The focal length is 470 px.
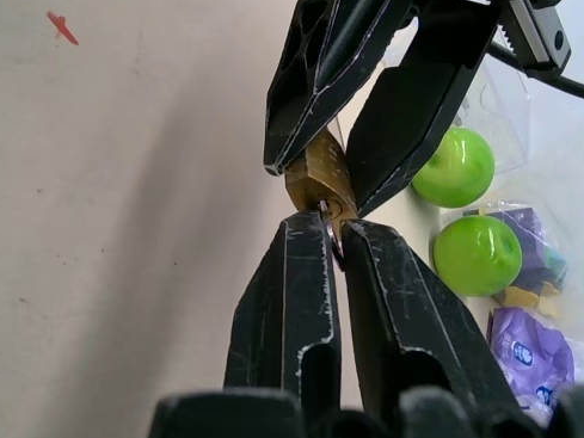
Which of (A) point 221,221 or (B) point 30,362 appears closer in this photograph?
(B) point 30,362

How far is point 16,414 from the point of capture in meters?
0.137

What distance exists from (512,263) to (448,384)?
1.206ft

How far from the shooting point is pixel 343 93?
4.25 inches

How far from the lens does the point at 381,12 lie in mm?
104

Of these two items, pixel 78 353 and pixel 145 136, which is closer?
pixel 78 353

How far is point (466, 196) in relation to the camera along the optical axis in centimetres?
39.9

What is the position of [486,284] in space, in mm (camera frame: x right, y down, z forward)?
(162, 54, 394)

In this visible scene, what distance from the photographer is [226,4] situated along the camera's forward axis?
0.941ft

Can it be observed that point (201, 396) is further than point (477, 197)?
No

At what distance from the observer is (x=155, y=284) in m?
0.188

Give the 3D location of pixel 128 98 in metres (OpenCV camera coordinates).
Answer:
(-0.071, -0.053, 0.207)

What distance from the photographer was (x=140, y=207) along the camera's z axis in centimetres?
19.4

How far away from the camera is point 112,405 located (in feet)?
0.525

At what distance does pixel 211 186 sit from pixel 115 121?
54 millimetres

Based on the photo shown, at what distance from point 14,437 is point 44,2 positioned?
160mm

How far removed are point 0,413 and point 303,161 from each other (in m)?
0.111
